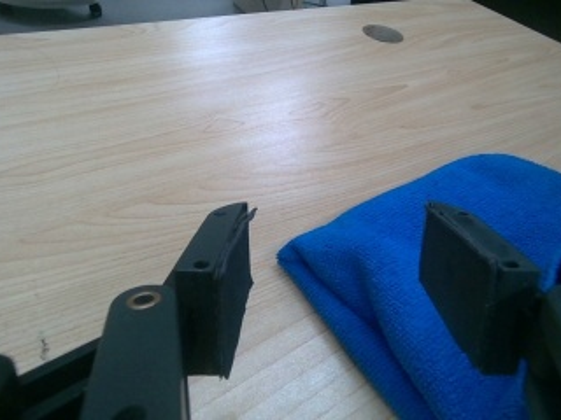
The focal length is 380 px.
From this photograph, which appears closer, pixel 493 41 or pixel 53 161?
pixel 53 161

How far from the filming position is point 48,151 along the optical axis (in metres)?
0.24

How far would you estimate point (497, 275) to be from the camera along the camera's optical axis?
0.227 feet

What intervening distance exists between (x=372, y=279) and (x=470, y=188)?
104mm

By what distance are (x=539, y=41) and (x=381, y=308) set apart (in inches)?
20.42

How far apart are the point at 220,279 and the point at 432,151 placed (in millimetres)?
255

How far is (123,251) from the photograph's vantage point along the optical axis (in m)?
0.20

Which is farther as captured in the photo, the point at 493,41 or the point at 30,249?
the point at 493,41

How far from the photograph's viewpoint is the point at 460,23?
49.7 centimetres

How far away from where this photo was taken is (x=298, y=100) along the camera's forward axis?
31.3 centimetres

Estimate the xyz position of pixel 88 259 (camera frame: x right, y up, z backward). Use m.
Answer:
(-0.094, -0.024, -0.189)

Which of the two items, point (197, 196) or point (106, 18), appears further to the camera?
point (106, 18)

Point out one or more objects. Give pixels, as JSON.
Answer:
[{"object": "folded blue cloth", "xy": [519, 202]}]

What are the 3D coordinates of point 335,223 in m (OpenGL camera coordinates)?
(0.029, -0.007, -0.200)

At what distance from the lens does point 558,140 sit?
0.32 meters

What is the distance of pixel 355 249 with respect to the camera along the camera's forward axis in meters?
0.18

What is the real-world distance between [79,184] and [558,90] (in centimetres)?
45.7

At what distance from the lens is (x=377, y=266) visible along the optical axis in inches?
6.91
